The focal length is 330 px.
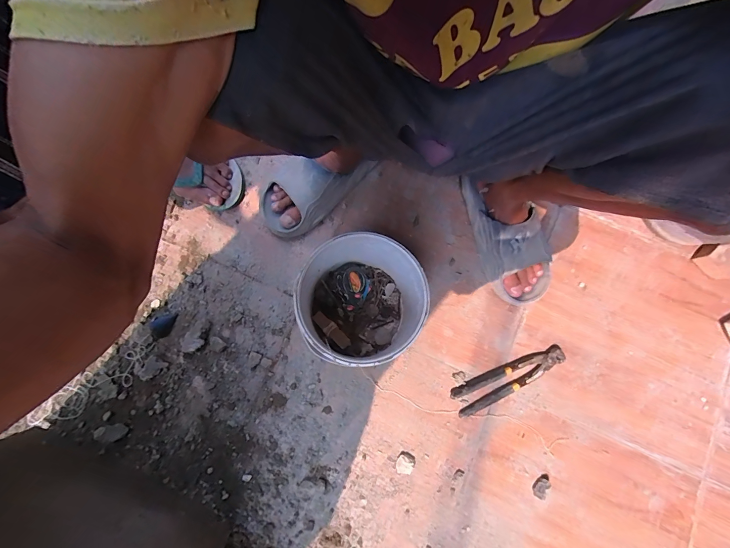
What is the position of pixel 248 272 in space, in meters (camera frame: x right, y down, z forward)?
(-0.229, -0.003, 0.655)

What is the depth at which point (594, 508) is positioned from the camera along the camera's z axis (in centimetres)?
58.6

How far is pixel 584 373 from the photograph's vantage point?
0.629 metres

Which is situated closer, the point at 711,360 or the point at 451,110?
the point at 451,110

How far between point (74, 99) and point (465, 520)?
73.4 centimetres

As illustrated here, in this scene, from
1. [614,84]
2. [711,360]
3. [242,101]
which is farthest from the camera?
[711,360]

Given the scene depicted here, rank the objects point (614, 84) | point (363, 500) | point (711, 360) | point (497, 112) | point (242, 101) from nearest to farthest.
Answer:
1. point (242, 101)
2. point (614, 84)
3. point (497, 112)
4. point (363, 500)
5. point (711, 360)

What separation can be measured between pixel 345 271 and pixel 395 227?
0.149 metres

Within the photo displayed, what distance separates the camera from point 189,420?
595 mm

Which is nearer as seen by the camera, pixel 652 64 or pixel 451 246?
pixel 652 64

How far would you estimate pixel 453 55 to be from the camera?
0.919 ft

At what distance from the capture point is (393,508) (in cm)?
57.6

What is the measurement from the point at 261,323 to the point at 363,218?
29.1cm

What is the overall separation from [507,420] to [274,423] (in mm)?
425

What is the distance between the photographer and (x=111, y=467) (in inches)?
22.01

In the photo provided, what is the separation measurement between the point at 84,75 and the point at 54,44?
13 millimetres

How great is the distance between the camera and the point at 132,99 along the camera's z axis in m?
0.169

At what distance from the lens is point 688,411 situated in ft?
2.054

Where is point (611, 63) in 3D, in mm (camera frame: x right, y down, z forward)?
(190, -162, 256)

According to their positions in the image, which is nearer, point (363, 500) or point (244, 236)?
point (363, 500)

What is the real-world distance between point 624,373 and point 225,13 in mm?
790

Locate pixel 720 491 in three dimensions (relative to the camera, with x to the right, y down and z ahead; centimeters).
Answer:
(64.0, 39.2, 59.9)

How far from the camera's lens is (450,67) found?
287 millimetres
